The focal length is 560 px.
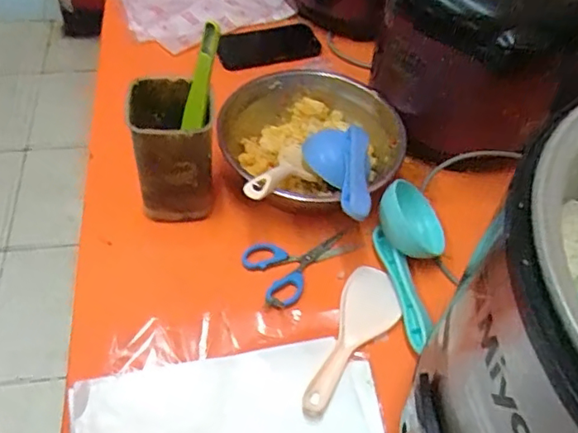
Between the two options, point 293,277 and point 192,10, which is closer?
point 293,277

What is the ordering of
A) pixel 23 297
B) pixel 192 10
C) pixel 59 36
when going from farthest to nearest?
pixel 59 36 > pixel 23 297 > pixel 192 10

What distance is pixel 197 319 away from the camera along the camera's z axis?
604 millimetres

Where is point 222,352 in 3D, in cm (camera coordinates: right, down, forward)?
(-6.9, 14.1, 58.2)

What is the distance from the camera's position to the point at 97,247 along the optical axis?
65.1 cm

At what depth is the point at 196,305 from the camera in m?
0.617

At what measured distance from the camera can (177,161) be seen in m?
0.615

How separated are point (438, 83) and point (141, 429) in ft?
1.644

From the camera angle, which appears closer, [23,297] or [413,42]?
[413,42]

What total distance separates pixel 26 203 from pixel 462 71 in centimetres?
137.7

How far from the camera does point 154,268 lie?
0.641 meters

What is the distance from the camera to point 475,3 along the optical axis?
0.603 meters

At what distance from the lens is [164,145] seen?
1.962 ft

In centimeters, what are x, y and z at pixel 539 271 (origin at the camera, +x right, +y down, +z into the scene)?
(12.9, 2.8, 29.0)

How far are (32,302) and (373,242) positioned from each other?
3.794ft

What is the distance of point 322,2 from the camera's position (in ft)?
3.111

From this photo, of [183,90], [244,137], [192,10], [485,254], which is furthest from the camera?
[192,10]

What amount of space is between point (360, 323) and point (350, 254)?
3.53 inches

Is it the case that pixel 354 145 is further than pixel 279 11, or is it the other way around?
pixel 279 11

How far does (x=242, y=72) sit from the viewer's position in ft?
2.737

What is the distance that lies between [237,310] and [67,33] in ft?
5.941

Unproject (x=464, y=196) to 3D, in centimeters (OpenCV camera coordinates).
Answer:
(23.5, -2.7, 75.3)

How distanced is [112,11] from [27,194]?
0.895 m
